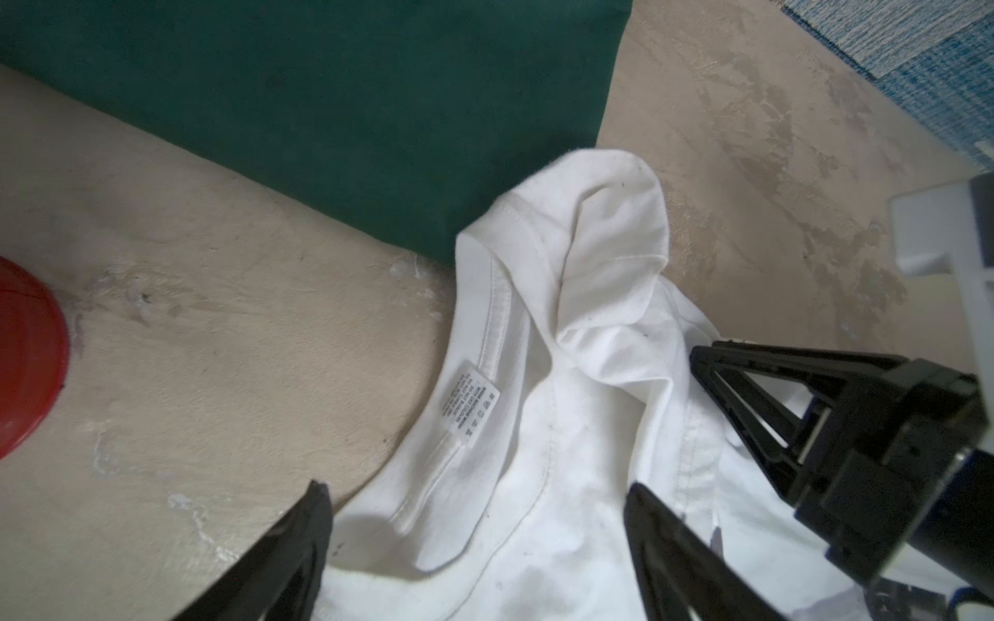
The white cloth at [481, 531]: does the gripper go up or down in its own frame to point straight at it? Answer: down
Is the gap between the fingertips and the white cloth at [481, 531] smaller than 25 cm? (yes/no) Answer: yes
